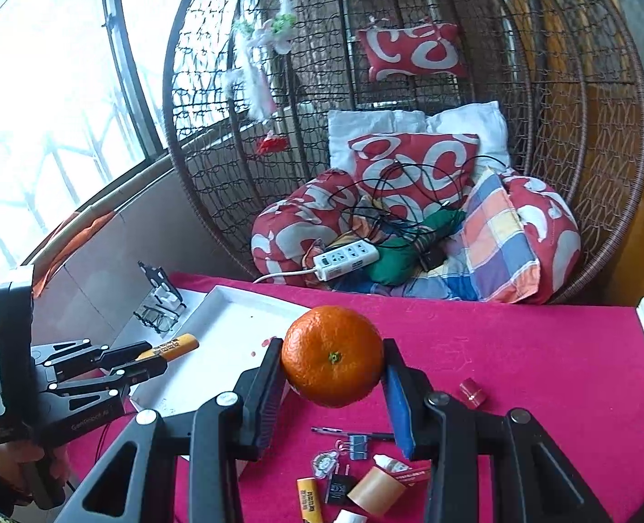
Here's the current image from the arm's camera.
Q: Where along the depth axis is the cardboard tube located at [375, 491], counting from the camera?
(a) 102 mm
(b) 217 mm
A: b
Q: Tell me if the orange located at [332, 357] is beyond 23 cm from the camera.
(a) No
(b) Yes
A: a
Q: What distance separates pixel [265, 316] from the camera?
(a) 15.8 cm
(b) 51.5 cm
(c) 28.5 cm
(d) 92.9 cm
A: b
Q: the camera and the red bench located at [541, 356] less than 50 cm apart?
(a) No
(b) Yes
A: b
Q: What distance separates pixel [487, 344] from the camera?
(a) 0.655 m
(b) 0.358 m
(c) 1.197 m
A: b
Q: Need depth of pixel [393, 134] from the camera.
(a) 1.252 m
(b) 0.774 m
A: b
